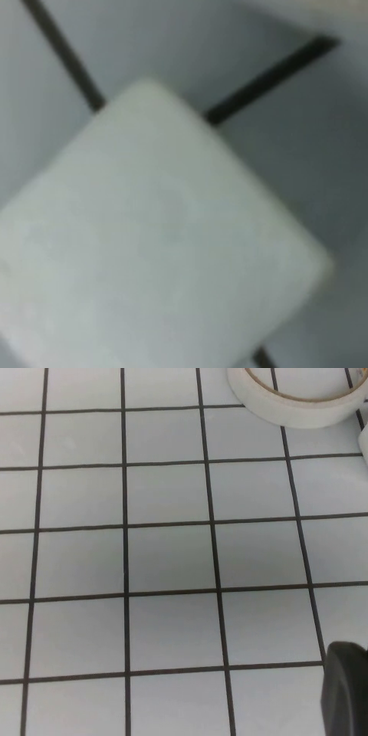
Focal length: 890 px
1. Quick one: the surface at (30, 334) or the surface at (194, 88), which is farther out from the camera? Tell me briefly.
The surface at (194, 88).
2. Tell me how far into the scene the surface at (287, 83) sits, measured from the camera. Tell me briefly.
The surface at (287, 83) sits about 0.152 m away.
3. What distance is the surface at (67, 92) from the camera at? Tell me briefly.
I'd estimate 0.153 m.
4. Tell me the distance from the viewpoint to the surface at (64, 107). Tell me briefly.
Depth: 0.153 m.
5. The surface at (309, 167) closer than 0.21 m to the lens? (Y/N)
Y.
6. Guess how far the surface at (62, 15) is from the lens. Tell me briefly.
Maybe 0.153 m.
